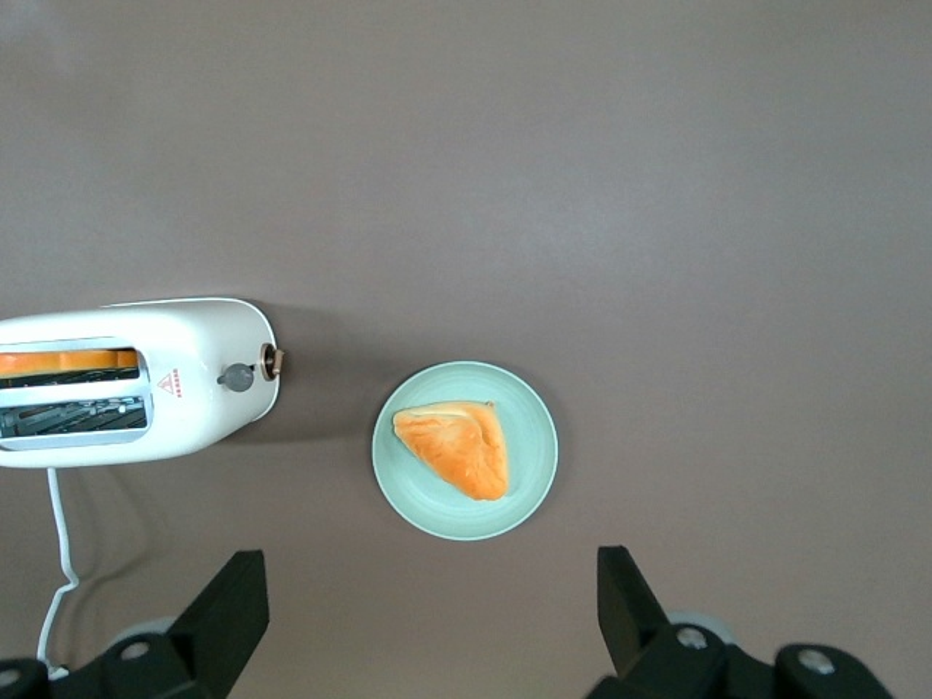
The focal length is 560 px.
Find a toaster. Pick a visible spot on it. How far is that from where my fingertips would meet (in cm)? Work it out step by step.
Where the fingertips would meet: at (437, 543), depth ≈ 15.5 cm
Toaster: at (147, 379), depth ≈ 46.0 cm
Ahead = object depth − fingertip depth = 46.0 − 15.5 = 30.5 cm
Right of the fingertips ≈ -25.8 cm
Down from the fingertips ≈ -3.0 cm
Distance = √(ahead² + right² + down²) = √(30.5² + (-25.8)² + (-3.0)²) = 40.1 cm
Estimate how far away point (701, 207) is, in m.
0.59
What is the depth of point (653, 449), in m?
0.63
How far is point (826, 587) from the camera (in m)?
0.64
